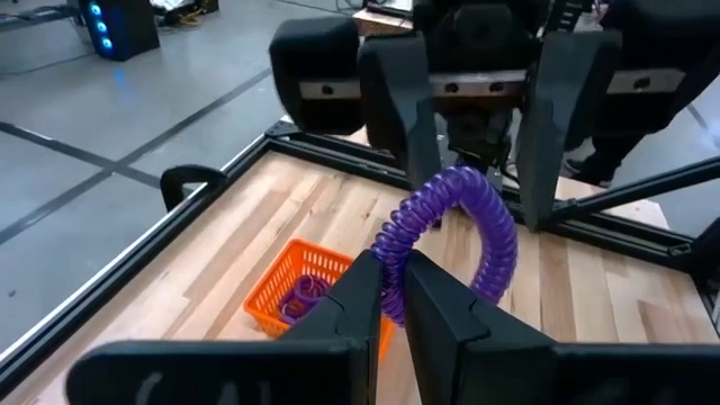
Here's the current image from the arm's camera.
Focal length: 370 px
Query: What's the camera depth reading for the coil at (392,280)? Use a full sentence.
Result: The camera's distance to the coil at (392,280) comes out to 98 mm.
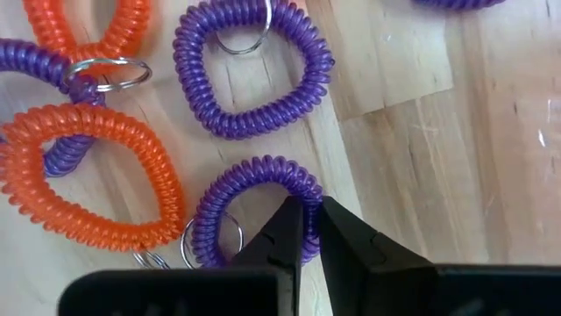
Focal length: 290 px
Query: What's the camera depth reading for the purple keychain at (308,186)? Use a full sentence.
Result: The camera's distance to the purple keychain at (308,186) comes out to 100 mm.
